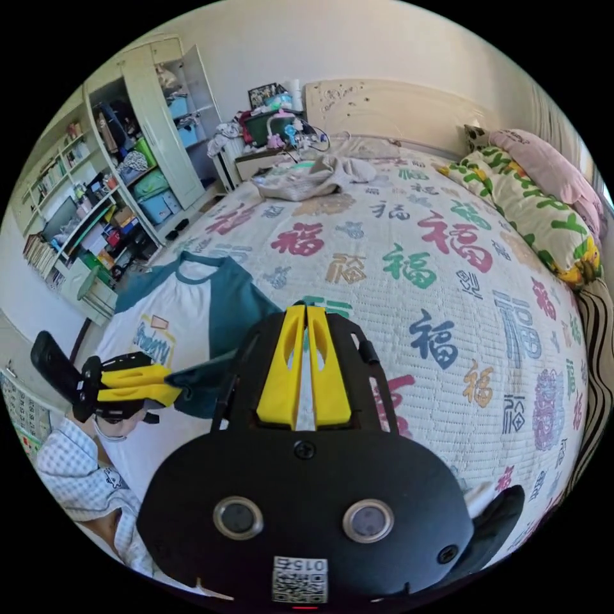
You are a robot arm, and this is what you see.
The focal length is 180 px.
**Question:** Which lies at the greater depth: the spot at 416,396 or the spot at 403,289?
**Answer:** the spot at 403,289

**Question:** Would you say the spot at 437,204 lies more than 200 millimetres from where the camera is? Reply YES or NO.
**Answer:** YES

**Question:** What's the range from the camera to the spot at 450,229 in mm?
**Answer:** 395 millimetres

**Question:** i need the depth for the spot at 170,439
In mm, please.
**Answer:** 232 millimetres

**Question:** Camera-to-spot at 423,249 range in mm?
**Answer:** 362 millimetres

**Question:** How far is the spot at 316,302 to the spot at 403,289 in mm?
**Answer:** 169 millimetres

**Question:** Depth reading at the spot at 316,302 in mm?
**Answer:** 330 millimetres

